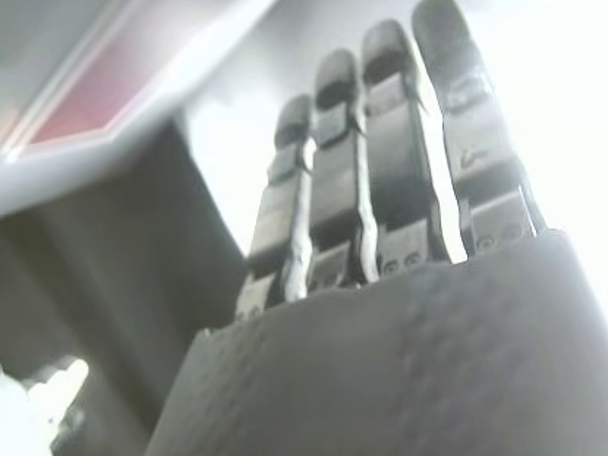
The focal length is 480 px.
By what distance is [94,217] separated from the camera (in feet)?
2.844

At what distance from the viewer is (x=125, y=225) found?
0.861 metres

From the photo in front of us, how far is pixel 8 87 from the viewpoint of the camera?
137 millimetres

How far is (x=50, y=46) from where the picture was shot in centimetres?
11.9

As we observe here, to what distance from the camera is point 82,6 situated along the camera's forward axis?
108 mm

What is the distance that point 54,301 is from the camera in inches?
34.38

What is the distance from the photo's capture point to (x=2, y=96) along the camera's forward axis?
14.0 centimetres
